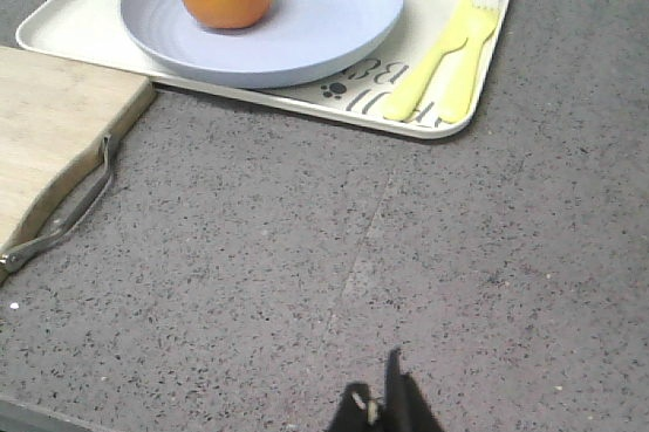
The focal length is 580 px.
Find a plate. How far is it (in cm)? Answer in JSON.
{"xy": [302, 41], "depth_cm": 47.4}
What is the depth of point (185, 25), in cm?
48.1
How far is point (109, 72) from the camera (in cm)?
43.2
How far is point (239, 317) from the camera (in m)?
0.328
